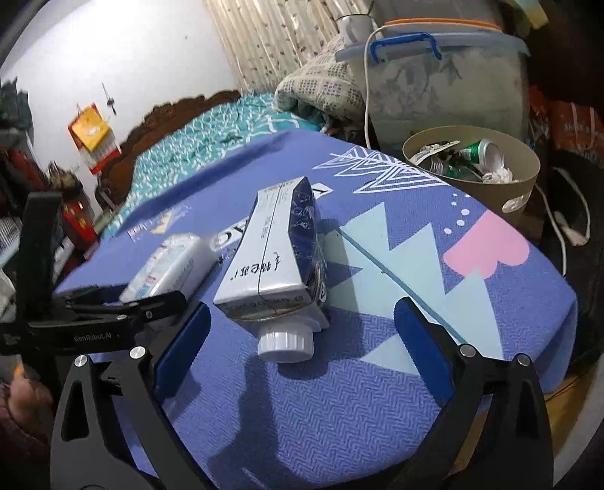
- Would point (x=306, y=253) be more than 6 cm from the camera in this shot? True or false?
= True.
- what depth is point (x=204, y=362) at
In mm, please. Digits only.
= 129
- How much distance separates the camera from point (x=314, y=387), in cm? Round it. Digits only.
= 10
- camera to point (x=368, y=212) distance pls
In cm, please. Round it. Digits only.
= 19
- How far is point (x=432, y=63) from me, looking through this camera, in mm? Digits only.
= 285
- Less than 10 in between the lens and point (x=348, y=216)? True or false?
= True.
